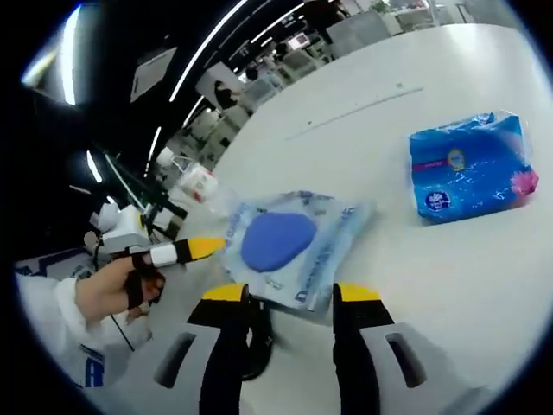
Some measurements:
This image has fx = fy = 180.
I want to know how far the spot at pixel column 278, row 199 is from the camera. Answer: 24.6 cm.
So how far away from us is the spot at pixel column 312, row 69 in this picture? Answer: 211.2 cm.
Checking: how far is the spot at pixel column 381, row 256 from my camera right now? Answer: 12.4 cm.
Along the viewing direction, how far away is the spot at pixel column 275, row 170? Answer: 32.6 cm.
